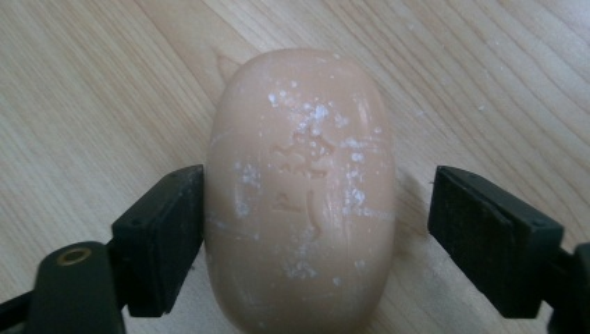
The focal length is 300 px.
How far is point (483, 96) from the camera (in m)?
0.11
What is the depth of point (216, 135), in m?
0.09
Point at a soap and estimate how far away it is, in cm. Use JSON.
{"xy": [299, 174], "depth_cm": 8.3}
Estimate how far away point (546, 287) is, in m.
0.06
